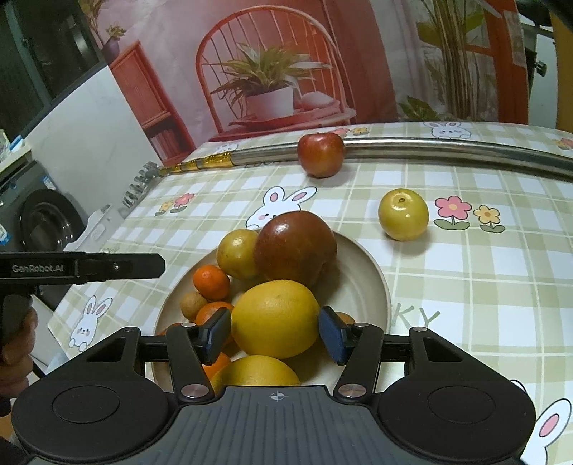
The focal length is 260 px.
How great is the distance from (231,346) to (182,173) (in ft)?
1.536

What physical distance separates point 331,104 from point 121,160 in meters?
1.153

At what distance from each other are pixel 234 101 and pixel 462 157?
0.641 meters

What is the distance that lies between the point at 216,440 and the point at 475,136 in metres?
0.475

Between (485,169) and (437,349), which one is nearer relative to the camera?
(437,349)

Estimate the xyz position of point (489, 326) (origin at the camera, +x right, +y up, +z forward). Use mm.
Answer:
(157, -55, 143)

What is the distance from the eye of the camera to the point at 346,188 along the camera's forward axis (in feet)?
1.034

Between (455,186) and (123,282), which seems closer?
(455,186)

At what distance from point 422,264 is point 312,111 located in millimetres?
590

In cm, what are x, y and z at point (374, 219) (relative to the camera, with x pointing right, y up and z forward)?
(10.3, 3.2, 26.2)

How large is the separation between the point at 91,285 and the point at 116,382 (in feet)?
1.368

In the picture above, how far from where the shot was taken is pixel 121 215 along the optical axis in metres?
1.244

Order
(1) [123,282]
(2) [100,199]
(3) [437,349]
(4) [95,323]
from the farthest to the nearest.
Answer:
(2) [100,199]
(1) [123,282]
(4) [95,323]
(3) [437,349]

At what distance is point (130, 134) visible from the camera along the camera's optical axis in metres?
1.160

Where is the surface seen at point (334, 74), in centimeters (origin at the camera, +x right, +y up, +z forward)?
(14.9, 43.9, 55.1)

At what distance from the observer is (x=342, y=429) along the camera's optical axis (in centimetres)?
4.5

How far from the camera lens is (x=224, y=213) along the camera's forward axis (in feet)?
1.211

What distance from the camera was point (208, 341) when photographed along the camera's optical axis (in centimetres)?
10.0

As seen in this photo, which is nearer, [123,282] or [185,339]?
[185,339]

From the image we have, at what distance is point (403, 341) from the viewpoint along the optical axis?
0.084 m

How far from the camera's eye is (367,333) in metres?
0.088

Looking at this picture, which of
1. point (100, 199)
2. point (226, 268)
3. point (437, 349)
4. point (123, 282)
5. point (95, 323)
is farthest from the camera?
point (100, 199)

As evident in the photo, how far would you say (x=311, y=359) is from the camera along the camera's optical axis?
0.178 metres
